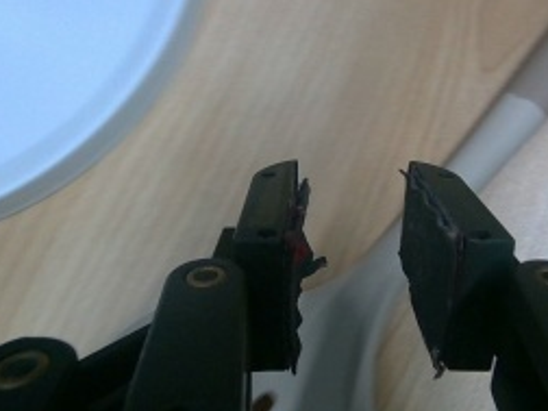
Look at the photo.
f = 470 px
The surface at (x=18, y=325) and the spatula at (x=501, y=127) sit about 0.168m from each other.
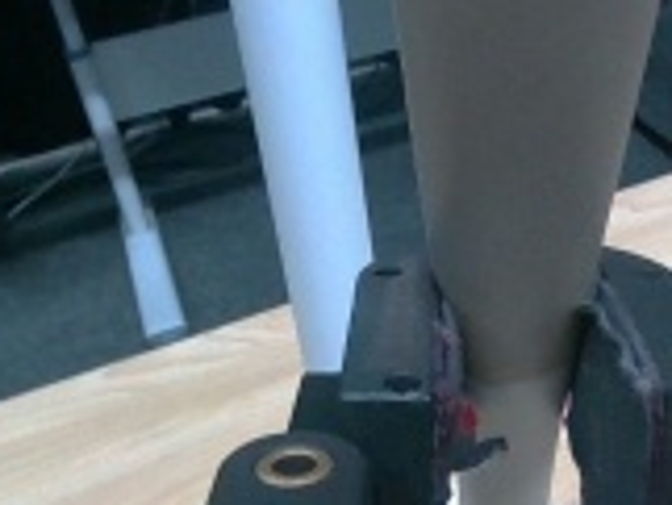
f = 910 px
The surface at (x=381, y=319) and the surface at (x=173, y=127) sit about 2.044m from each other.
